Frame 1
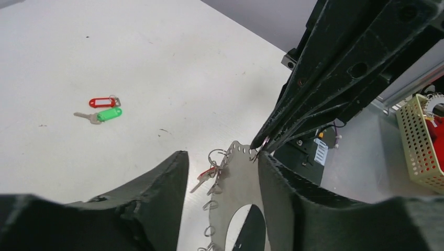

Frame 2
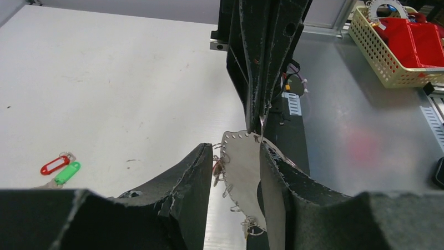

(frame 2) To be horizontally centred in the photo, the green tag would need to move right.
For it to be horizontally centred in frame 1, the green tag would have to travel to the right.
